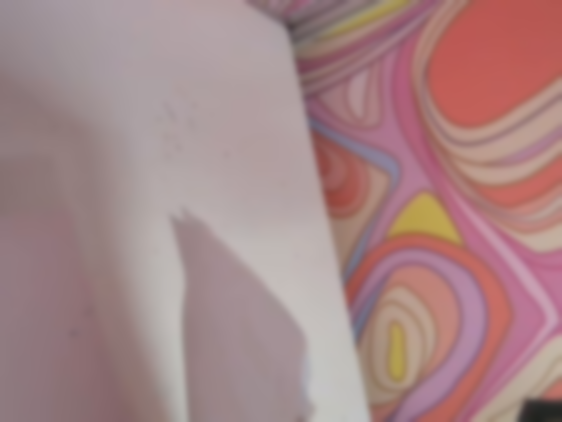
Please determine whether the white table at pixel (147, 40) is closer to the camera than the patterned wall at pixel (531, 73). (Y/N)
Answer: Y
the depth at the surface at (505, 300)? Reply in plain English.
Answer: I'd estimate 22.7in.
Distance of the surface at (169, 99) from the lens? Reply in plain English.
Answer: It's about 15.3in away.
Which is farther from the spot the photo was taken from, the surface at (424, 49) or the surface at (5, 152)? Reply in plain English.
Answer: The surface at (424, 49).
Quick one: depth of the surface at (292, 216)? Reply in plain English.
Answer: Around 21.2in.
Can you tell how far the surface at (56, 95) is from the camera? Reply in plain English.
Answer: Depth: 11.5in.
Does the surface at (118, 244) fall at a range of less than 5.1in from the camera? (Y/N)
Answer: N
